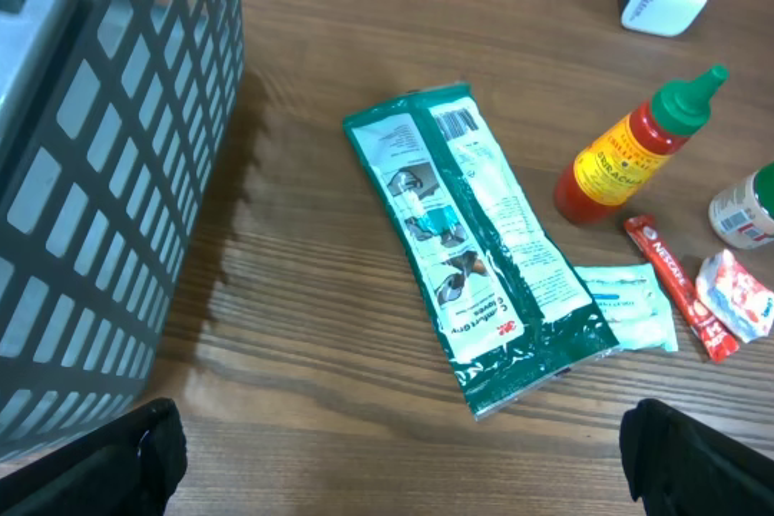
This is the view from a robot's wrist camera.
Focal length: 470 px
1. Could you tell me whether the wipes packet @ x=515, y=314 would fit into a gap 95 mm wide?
no
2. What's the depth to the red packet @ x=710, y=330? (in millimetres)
Close to 430 mm.
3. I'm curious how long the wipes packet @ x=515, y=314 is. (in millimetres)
Approximately 294 mm.
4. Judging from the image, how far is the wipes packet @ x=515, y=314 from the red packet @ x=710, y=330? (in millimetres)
202 mm
